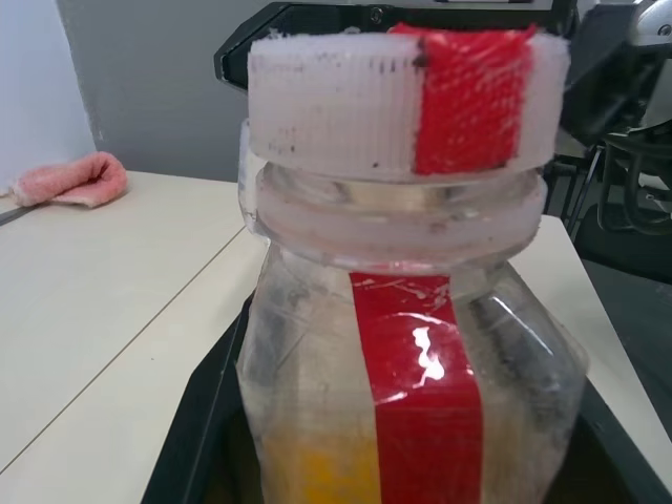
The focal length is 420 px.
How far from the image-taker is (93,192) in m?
0.542

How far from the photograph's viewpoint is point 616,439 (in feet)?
0.200

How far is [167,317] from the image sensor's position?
0.341 m

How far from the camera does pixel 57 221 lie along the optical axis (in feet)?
1.649

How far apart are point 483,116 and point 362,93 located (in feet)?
0.056

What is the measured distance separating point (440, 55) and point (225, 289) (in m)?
0.351

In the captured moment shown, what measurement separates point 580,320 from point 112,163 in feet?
1.969

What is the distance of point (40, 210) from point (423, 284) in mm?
614

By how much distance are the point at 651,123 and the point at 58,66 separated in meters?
0.759

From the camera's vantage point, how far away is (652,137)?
0.184m

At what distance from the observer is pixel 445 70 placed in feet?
0.177

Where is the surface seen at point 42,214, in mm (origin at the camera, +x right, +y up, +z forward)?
(-372, 49, 519)

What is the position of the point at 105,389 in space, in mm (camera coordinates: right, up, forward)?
(-155, -91, 275)

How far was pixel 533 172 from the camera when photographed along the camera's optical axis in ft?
0.217

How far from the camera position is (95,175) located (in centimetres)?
57.7

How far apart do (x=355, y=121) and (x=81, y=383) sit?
0.304 m

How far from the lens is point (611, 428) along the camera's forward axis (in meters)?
0.062

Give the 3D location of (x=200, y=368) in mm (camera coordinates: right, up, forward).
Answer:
(-23, -20, 70)
